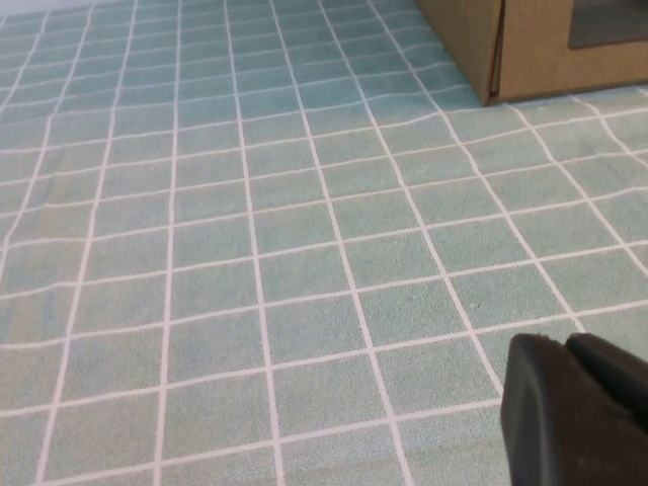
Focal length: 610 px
What's the camera depth reading for the spot at pixel (241, 199)? Report lengths in mm.
376
What's the camera depth reading for the spot at pixel (625, 278)? Report lengths in mm.
297
What's the camera depth reading for the spot at pixel (602, 162)? Report lengths in mm.
369
What's the camera depth reading for the spot at pixel (633, 159)? Report lengths in mm.
369
What's the camera depth reading for the spot at pixel (457, 349)? Report lengths in mm.
274
What's the camera depth reading for the spot at pixel (424, 149)? Report lengths in mm.
398
the camera and the spot at pixel (371, 78) less than 200 mm apart?
No.
